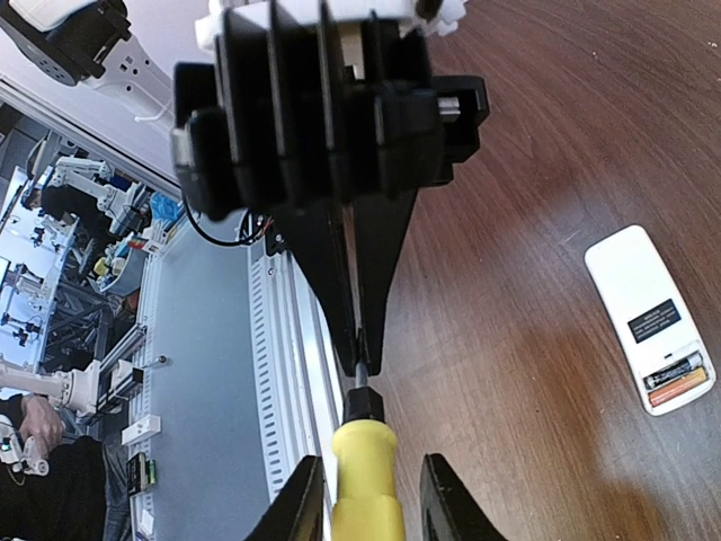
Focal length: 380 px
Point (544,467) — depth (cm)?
23.0 centimeters.
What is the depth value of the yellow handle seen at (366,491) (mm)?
79 millimeters.
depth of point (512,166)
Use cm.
34.5 centimeters.
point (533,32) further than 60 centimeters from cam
Nope.
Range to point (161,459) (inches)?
20.8 inches.
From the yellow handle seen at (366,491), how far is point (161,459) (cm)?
62.9 centimeters.
